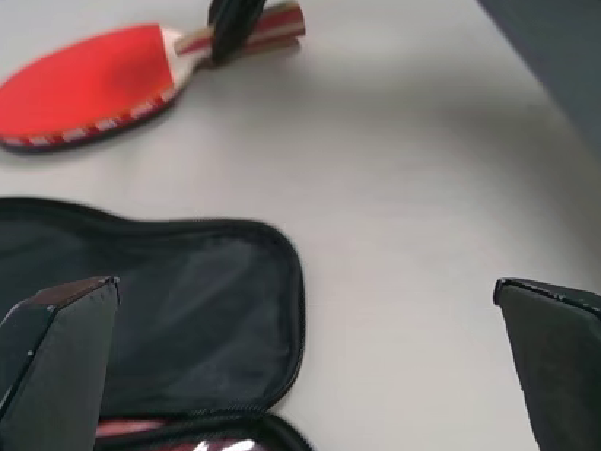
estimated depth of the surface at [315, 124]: 38.0 centimetres
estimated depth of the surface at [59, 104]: 42.9 centimetres
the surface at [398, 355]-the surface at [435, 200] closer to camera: the surface at [398, 355]
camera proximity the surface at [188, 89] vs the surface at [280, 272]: the surface at [280, 272]
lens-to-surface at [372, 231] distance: 30.5 centimetres
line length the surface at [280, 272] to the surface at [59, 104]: 25.3 centimetres
